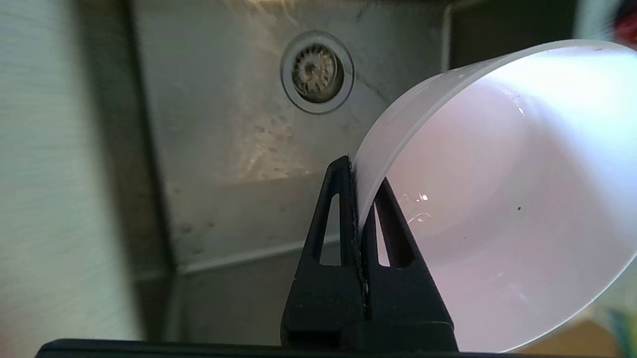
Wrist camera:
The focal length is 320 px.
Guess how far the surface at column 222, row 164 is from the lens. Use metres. 0.449 m
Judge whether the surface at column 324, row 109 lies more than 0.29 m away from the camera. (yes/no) yes
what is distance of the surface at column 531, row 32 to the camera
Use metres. 0.402 m
